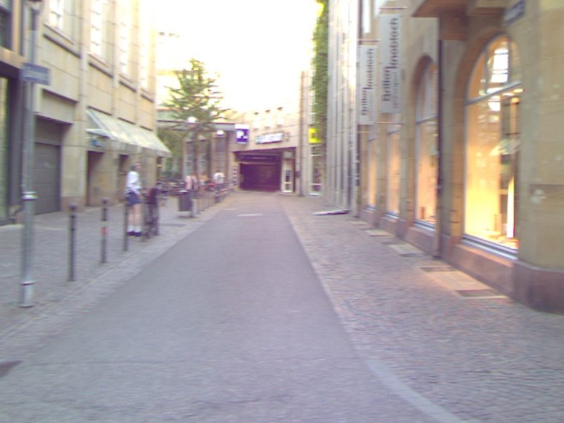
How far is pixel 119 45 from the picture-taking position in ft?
110

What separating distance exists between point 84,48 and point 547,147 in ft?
71.5

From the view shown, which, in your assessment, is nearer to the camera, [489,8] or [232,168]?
[489,8]

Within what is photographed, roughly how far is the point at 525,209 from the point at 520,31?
6.48ft

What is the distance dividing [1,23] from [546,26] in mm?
14638

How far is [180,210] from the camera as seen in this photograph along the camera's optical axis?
85.4 ft

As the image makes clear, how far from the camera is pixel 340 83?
2878 cm

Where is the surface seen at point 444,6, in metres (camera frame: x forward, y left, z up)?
(10.45, -2.44, 2.95)

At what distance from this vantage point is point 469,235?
1107cm

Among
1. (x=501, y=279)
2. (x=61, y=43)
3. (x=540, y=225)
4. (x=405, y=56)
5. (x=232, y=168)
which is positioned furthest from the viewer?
(x=232, y=168)

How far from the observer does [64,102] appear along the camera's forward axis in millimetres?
24472

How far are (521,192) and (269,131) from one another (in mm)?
43733

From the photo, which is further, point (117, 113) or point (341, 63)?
point (117, 113)

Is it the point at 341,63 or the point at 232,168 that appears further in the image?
the point at 232,168

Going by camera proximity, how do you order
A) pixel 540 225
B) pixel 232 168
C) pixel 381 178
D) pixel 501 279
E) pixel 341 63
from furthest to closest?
pixel 232 168, pixel 341 63, pixel 381 178, pixel 501 279, pixel 540 225

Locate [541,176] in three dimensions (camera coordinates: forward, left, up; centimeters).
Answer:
(768, -281, 38)

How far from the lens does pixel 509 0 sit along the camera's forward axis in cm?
852

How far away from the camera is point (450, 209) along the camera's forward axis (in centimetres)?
1157

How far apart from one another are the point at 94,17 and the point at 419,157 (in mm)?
18256

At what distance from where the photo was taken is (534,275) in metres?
7.74

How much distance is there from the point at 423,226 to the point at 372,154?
645 centimetres

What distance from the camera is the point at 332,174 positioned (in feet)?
108

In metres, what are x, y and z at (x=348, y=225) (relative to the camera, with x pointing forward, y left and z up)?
(18.14, -1.69, -0.34)
